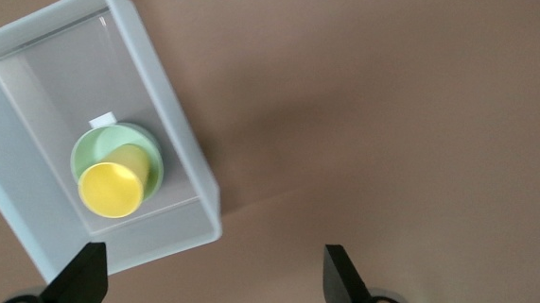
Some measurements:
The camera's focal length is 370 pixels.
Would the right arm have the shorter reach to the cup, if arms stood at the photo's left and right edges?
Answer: No.
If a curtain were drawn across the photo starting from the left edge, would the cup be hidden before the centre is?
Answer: Yes.
